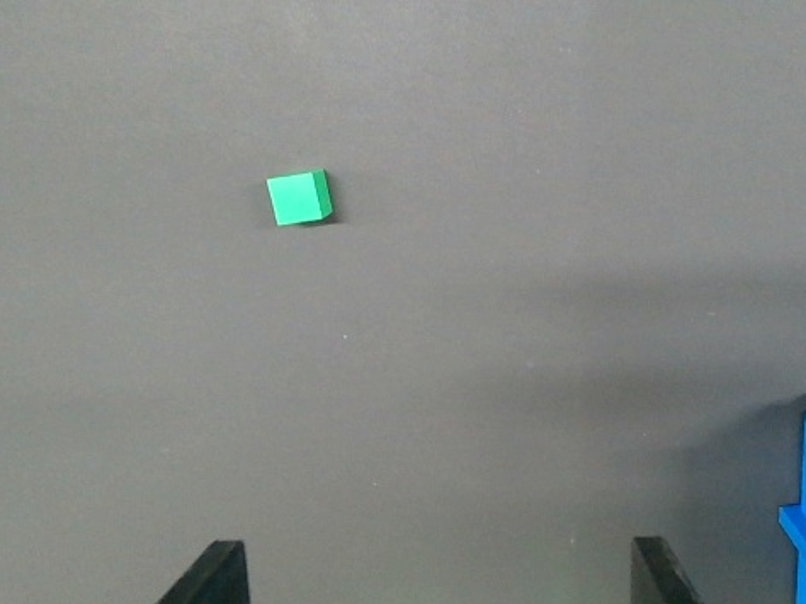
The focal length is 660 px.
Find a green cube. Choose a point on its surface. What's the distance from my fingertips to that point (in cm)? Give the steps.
Where the fingertips would meet: pixel (441, 583), depth ~ 16.4 cm
Green cube: pixel (301, 194), depth ~ 49.3 cm
Forward = object depth - fingertip depth = 49.3 - 16.4 = 32.9 cm
Right of the fingertips ~ -12.6 cm
Down from the fingertips ~ -16.7 cm
Straight-line distance = sqrt(forward**2 + right**2 + down**2) = sqrt(32.9**2 + (-12.6)**2 + (-16.7)**2) = 39.0 cm
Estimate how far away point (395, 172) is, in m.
0.52
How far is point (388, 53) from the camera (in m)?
0.49
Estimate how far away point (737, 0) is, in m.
0.47
